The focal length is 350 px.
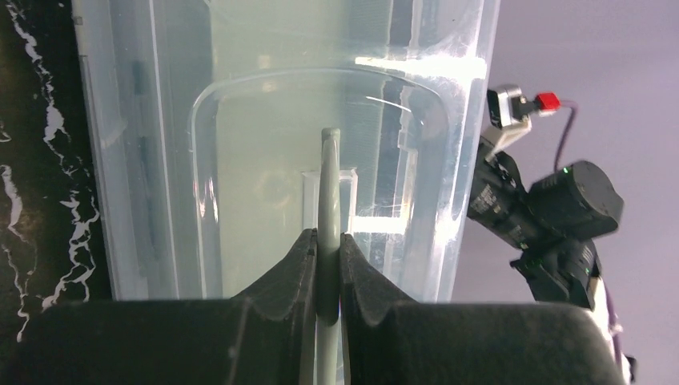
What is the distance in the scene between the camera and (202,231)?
247mm

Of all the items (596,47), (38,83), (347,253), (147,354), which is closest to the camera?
(147,354)

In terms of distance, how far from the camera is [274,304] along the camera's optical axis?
73mm

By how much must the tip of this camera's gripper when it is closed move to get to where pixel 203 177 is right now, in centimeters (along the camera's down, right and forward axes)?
(-3.0, -8.6, 8.6)

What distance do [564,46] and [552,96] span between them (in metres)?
0.462

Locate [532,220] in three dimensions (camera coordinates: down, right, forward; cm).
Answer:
(2.6, 21.2, 36.6)

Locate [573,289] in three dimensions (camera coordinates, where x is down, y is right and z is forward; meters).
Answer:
(0.102, 0.260, 0.371)

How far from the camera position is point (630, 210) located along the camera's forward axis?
665 mm

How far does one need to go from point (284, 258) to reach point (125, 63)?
18.5cm

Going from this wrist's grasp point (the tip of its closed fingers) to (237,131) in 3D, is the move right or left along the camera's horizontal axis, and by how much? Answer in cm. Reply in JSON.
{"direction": "left", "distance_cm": 6.1}

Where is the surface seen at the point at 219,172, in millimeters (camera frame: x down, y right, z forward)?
(-16, -77, 236)

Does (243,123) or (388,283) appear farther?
(243,123)

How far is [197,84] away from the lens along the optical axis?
0.220 metres

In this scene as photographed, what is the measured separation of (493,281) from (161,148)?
2.836ft

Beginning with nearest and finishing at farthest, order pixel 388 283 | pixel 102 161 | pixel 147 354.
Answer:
pixel 147 354
pixel 388 283
pixel 102 161

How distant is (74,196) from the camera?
0.301 metres

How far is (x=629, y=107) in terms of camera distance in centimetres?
63.2

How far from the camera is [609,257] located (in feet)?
2.309

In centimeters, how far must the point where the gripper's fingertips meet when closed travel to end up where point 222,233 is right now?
12.6

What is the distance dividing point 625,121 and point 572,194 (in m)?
0.478

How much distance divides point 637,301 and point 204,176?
873 mm

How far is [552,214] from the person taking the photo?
343 millimetres

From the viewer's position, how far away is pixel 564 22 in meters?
0.663

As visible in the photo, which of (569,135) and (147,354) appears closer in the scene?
(147,354)

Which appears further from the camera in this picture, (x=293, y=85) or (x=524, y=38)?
(x=524, y=38)

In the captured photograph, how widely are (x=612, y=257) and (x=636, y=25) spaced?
1.444ft

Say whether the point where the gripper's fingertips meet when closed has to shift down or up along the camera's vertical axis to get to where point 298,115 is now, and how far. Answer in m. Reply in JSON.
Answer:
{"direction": "up", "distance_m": 0.070}
